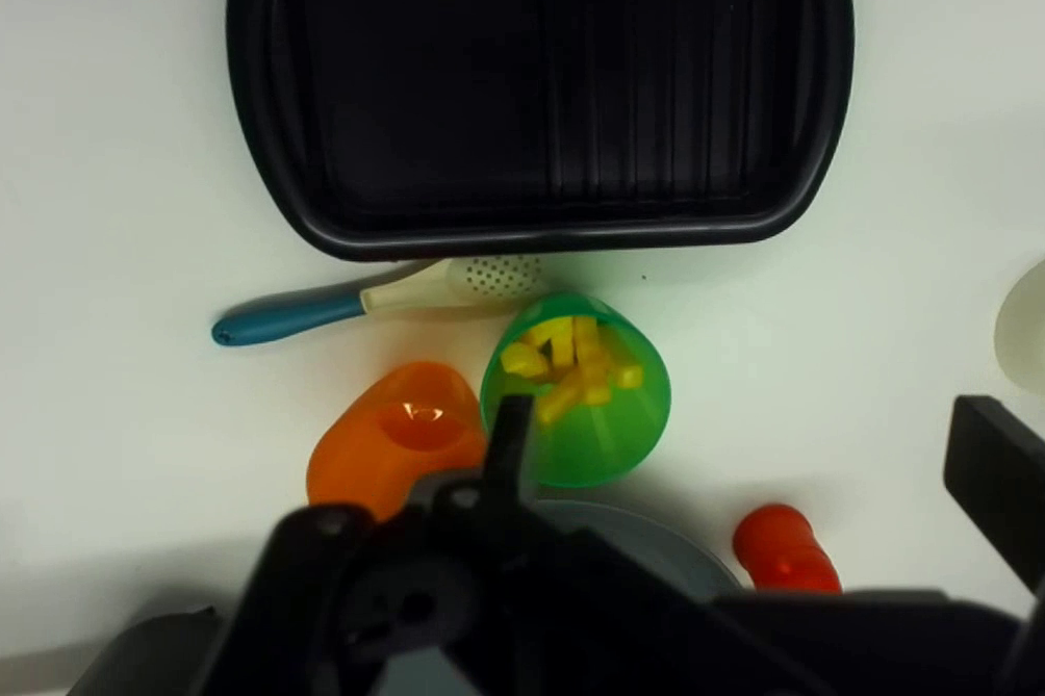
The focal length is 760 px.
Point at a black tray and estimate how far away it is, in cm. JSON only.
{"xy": [511, 99], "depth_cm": 34.1}
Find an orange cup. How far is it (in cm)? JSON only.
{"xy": [409, 434], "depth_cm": 38.9}
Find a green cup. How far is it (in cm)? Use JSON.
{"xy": [600, 439], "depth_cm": 34.6}
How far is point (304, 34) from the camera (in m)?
0.323
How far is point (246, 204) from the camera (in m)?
0.347
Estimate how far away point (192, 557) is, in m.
0.402
